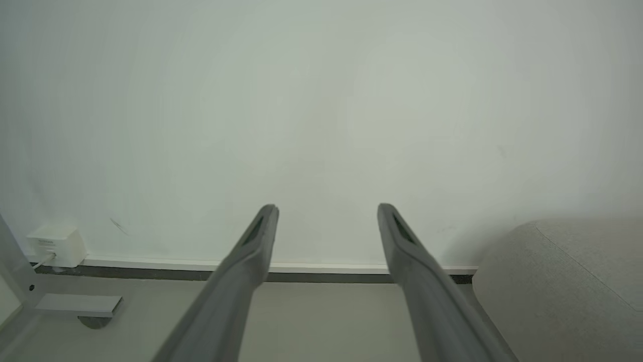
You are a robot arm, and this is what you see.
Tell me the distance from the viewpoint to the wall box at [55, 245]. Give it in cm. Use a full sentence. In camera coordinates, the wall box at [55, 245] has a depth of 54.5 cm.
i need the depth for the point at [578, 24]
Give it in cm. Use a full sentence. The point at [578, 24] sits 45.2 cm from the camera.
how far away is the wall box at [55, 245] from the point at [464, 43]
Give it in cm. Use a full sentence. The point at [464, 43] and the wall box at [55, 245] sit about 99.4 cm from each other.
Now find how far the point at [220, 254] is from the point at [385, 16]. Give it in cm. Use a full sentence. The estimated distance from the point at [220, 254] to the point at [385, 16] is 65.6 cm.
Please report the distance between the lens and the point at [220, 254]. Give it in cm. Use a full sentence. Measured from the camera, the point at [220, 254] is 65.5 cm away.
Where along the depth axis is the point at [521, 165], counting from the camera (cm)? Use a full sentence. From the viewpoint of this photo, the point at [521, 165] is 59.8 cm away.
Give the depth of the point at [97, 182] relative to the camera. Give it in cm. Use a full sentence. The camera is separated from the point at [97, 182] by 53.3 cm.
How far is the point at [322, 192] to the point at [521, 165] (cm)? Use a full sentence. The point at [322, 192] and the point at [521, 165] sit about 50.1 cm from each other.
